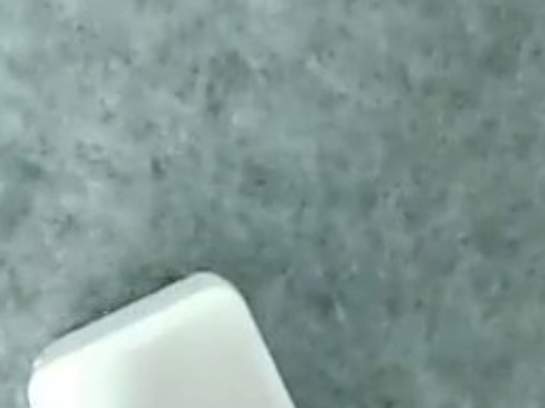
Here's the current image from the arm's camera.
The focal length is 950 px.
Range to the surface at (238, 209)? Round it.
About 0.14 metres
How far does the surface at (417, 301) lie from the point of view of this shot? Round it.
About 0.15 metres
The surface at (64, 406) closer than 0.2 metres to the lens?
Yes
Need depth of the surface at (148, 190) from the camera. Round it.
About 0.14 metres
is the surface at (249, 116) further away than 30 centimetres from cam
No
